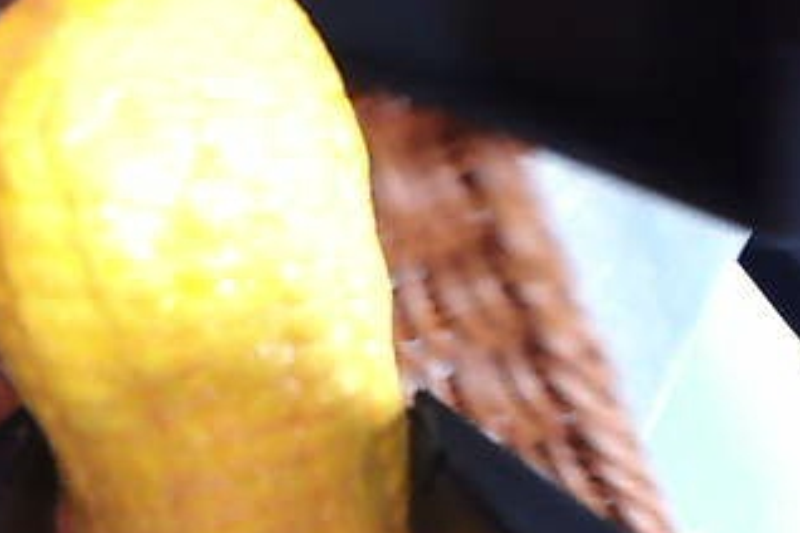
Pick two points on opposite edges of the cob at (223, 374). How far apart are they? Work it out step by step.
Real size ≈ 5.2 cm
Edges: (30, 408), (394, 345)
Size in pixels = √((394 - 30)² + (408 - 345)²) = 369 px
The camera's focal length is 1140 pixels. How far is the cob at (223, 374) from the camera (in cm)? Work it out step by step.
Distance = focal length · real size / size in pixels = 1140 · 5.2 / 369 = 16.1 cm
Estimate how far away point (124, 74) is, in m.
0.140
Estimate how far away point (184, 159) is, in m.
0.139
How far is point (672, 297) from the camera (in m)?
0.480
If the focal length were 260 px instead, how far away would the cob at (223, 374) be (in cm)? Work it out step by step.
Distance = focal length · real size / size in pixels = 260 · 5.2 / 369 = 3.7 cm
